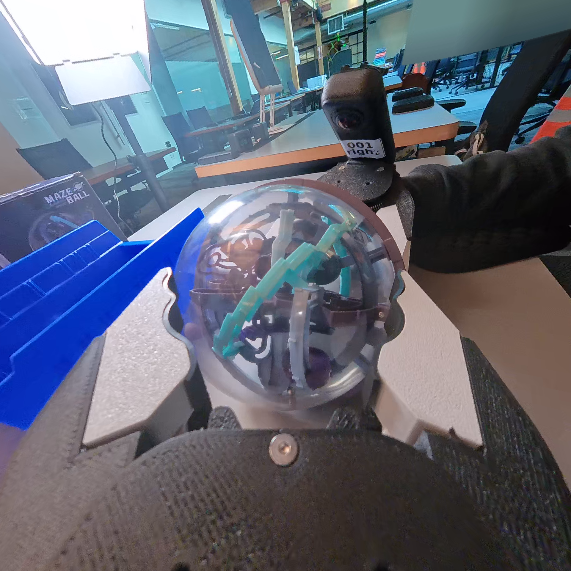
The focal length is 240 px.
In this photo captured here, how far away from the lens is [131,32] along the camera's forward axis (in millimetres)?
517

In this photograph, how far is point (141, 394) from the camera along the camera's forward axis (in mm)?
64

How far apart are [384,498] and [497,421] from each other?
0.125 ft

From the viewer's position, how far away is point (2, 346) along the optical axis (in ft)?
0.964

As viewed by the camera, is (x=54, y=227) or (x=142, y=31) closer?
(x=54, y=227)

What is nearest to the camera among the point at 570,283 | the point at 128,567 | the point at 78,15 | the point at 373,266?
the point at 128,567

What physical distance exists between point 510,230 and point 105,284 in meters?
0.424

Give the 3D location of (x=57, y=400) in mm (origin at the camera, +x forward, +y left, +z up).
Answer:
(63, 60, -30)

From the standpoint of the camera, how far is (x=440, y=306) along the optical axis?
9.63 inches

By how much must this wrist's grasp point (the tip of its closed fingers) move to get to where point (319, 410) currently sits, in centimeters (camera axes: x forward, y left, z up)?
(3.9, -2.7, -11.5)

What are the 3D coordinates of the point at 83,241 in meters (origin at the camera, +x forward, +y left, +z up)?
(0.385, 0.325, 0.071)

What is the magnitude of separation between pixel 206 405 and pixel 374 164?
0.275 meters

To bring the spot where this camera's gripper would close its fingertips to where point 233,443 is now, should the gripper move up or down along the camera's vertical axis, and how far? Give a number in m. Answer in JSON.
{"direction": "down", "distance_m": 0.048}

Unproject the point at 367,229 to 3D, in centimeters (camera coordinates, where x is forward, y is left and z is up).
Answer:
(13.8, -4.7, 3.3)

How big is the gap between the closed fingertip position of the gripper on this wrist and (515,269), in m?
0.273

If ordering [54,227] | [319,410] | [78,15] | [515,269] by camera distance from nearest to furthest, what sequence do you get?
[319,410]
[515,269]
[54,227]
[78,15]

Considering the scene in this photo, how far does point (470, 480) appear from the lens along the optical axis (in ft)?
0.161

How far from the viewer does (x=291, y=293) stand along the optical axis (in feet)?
0.404

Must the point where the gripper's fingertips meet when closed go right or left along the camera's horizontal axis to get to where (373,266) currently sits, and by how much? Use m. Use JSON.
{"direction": "right", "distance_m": 0.049}

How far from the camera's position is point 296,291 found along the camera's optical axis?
0.118m

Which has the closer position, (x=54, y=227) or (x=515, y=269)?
(x=515, y=269)

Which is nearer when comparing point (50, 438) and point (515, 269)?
point (50, 438)

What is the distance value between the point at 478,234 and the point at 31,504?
0.370 meters

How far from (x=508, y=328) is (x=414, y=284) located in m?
0.173

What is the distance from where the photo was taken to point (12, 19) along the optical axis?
0.402 meters

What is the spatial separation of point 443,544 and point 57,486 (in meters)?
0.072

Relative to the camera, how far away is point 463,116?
11.985 feet
